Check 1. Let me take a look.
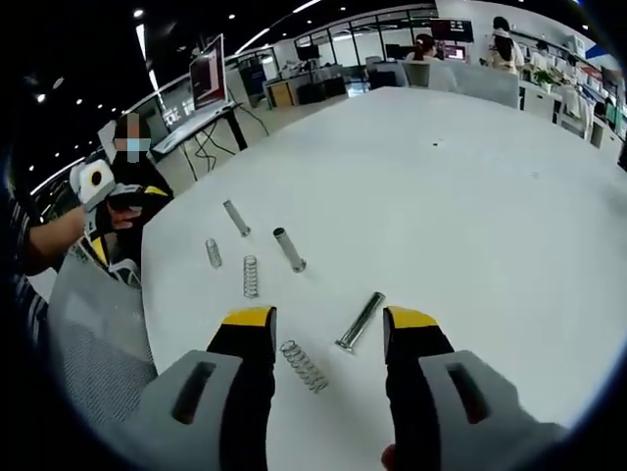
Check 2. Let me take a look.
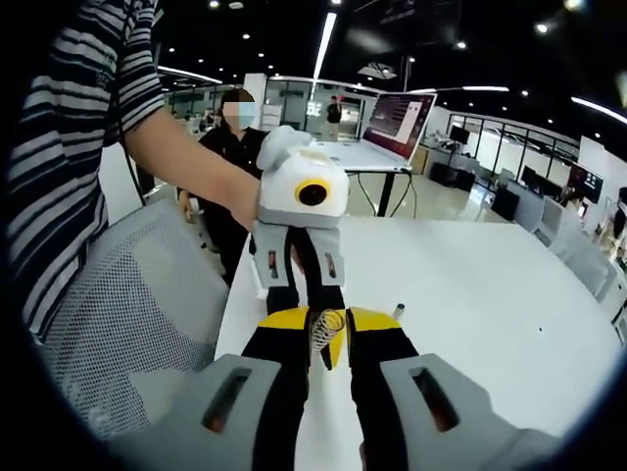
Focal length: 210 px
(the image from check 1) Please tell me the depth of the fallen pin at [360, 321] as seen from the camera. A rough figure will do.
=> The z-distance from the camera to the fallen pin at [360, 321] is 7 in.
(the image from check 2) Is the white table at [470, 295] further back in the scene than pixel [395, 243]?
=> No.
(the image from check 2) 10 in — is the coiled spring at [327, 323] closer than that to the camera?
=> Yes.
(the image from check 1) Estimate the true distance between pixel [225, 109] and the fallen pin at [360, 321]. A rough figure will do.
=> distance from pixel [225, 109] to the fallen pin at [360, 321] is roughly 26 in
